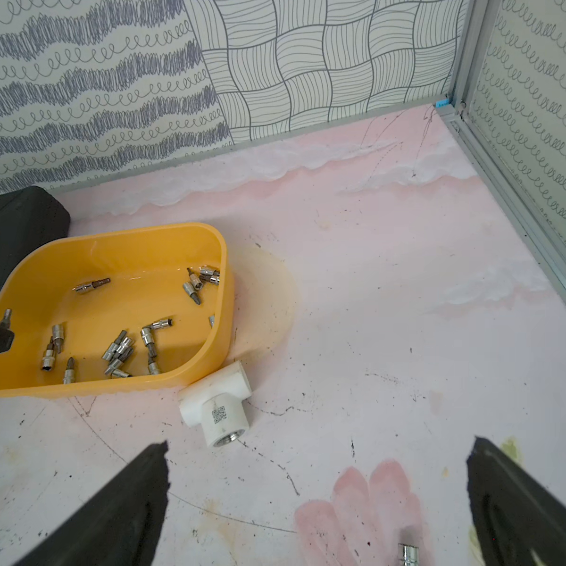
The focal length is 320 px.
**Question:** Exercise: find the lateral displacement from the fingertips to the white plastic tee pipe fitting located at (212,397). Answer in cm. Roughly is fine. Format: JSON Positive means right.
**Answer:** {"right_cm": -9}

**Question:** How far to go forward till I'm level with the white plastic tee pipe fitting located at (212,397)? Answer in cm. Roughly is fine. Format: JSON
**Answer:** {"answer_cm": 14}

